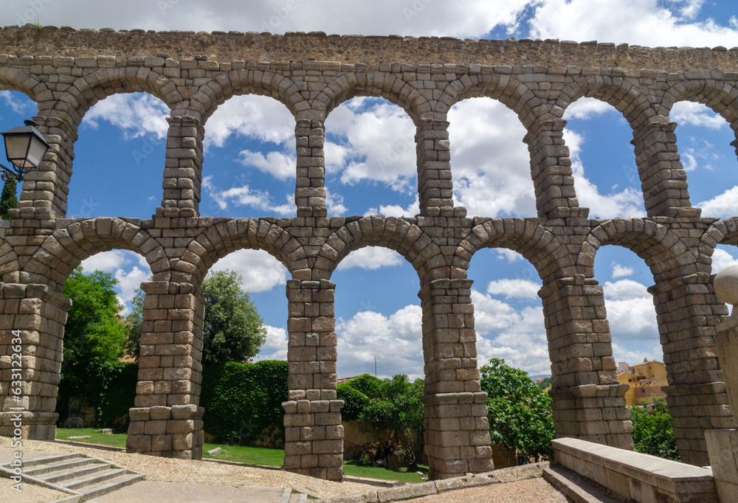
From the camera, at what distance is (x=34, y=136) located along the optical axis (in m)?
6.07

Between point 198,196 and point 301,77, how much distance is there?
14.1 feet

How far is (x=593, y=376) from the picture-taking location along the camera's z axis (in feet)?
36.6

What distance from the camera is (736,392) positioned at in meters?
3.99

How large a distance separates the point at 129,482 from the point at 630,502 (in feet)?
23.5

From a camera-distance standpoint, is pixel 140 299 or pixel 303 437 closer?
pixel 303 437

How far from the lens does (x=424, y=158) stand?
1265cm

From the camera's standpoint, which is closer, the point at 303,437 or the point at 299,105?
the point at 303,437

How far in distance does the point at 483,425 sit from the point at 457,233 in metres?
4.61

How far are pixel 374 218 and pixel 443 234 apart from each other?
71.1 inches

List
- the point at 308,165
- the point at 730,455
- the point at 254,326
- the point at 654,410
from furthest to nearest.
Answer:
the point at 254,326
the point at 654,410
the point at 308,165
the point at 730,455

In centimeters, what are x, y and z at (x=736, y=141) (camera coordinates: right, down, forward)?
(1110, -333, 1427)

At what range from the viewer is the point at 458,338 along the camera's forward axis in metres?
11.2

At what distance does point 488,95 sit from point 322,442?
10.5 metres

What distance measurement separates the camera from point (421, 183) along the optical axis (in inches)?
514

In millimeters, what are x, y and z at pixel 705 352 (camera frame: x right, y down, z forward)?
(8306, 2484, 11656)

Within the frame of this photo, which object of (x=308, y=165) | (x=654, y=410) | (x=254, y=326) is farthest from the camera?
(x=254, y=326)

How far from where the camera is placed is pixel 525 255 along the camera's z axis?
517 inches

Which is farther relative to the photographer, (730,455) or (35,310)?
(35,310)

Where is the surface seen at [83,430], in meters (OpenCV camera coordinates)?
(-10.48, 6.58, 17.38)

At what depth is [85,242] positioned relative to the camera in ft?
38.0

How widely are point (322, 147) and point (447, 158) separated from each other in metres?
3.36

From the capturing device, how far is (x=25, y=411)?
395 inches
